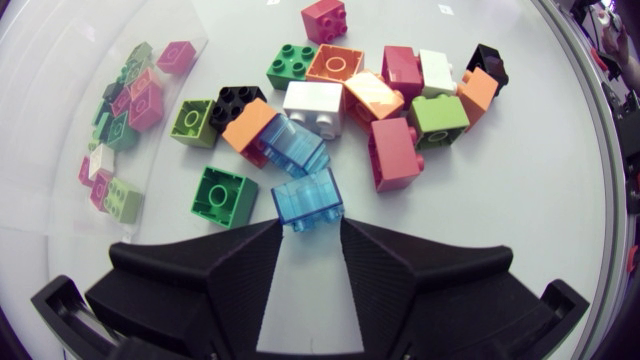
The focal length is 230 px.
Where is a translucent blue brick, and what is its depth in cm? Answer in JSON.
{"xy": [307, 199], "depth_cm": 10.7}
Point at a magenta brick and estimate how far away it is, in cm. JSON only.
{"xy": [174, 61], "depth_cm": 17.0}
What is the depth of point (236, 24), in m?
0.211
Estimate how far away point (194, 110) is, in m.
0.161
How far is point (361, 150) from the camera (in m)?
0.142
